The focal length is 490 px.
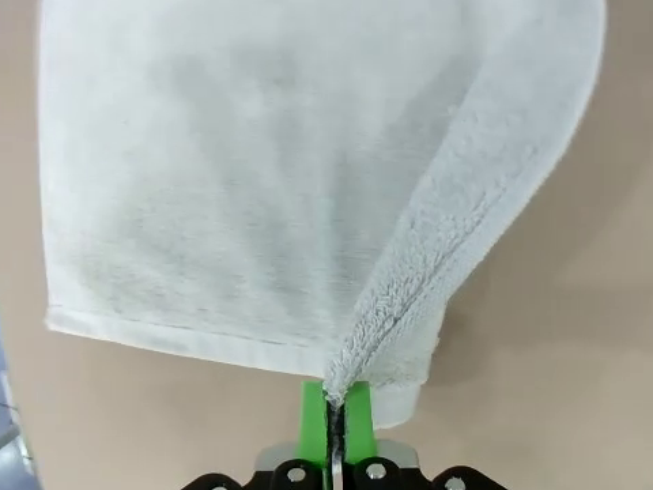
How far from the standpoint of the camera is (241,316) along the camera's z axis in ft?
0.861

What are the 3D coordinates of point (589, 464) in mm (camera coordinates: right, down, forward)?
(149, 122, 232)

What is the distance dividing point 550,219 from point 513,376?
0.268 ft

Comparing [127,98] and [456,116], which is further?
[127,98]

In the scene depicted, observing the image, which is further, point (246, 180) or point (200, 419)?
point (200, 419)

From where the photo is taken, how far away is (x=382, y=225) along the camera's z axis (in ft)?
0.769

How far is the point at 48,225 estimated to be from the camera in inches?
11.23

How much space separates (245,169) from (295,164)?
0.087 ft

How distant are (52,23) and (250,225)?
0.186 m

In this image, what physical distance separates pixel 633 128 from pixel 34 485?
7.800 feet

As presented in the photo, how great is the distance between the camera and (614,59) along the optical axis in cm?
19.0

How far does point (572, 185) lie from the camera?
0.209 meters

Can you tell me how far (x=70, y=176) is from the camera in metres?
0.272

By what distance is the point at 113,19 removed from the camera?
244 mm

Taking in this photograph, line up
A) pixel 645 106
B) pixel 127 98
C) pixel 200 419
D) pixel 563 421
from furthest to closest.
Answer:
pixel 200 419 → pixel 127 98 → pixel 563 421 → pixel 645 106

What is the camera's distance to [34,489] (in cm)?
174.3

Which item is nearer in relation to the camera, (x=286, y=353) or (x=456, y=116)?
(x=456, y=116)

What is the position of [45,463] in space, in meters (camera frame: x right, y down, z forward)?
(-0.242, 0.181, 0.345)

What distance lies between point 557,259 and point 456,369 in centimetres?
7.5

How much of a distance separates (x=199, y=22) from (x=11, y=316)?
0.250 m

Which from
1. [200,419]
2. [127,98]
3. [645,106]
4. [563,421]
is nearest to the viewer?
[645,106]

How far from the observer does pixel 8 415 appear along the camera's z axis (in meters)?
1.669

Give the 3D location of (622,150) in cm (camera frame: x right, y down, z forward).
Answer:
(13.7, -4.6, 19.9)
